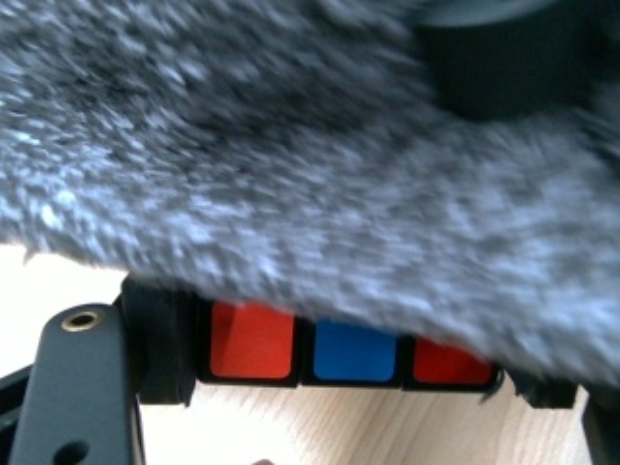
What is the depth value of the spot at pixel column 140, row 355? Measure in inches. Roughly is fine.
3
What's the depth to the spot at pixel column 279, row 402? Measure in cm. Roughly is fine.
14
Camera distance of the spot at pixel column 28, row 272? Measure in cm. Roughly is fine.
19
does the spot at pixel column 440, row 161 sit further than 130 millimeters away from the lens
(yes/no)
No
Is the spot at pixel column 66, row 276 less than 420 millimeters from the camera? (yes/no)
Yes
